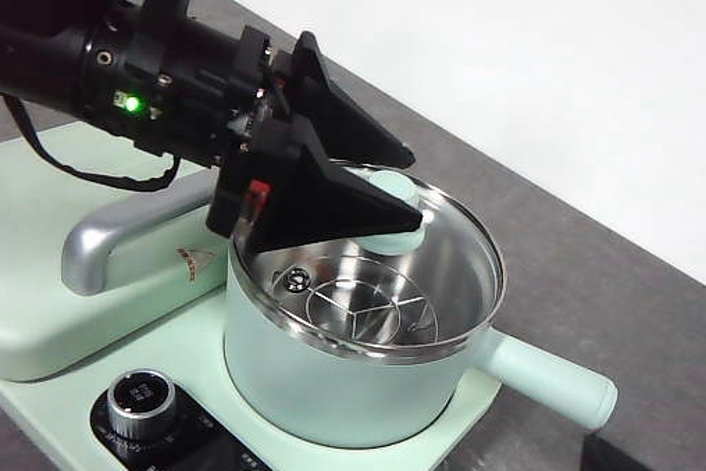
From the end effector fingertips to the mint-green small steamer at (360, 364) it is 18.7 centimetres.
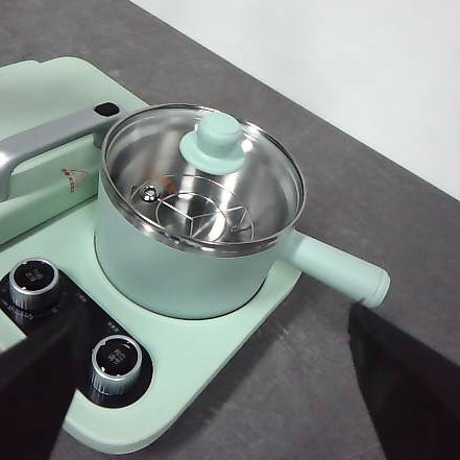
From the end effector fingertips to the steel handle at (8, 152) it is 27.8 centimetres.
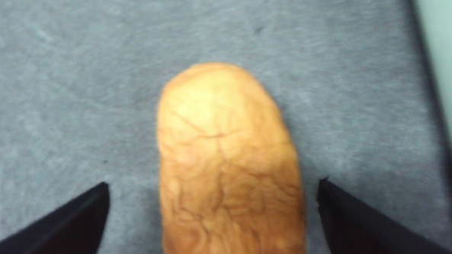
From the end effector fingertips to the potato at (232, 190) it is 0.7 centimetres.
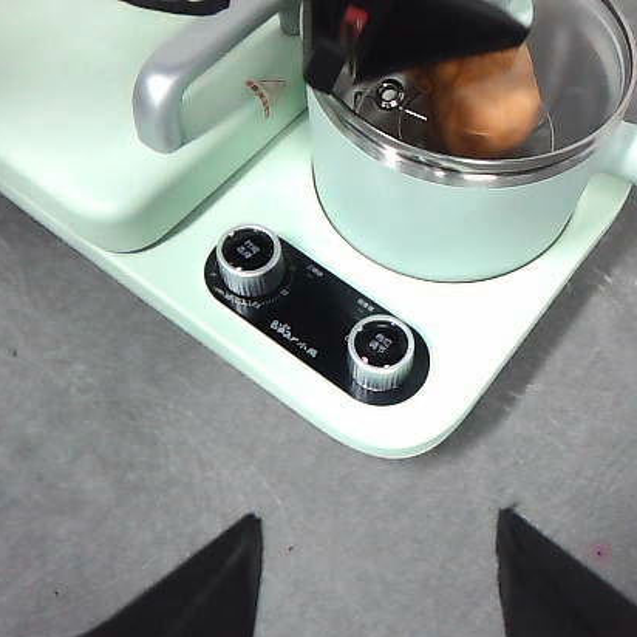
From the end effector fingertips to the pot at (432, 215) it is 22.5 centimetres.
